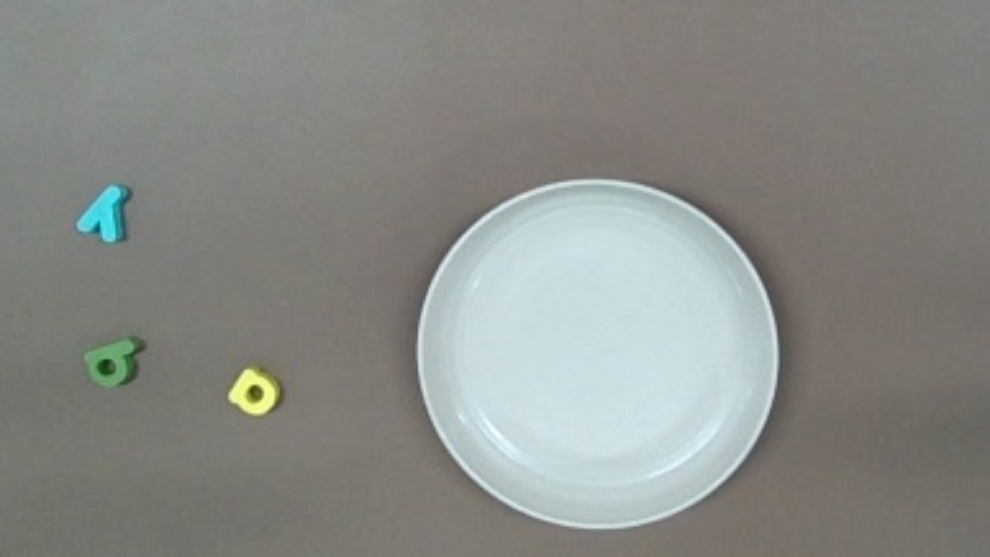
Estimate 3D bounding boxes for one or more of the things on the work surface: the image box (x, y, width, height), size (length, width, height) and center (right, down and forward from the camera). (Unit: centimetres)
1. white plate: [418, 180, 359, 349]; [19.4, 19.2, 1.7]; [5.8, 4.3, 55.9] cm

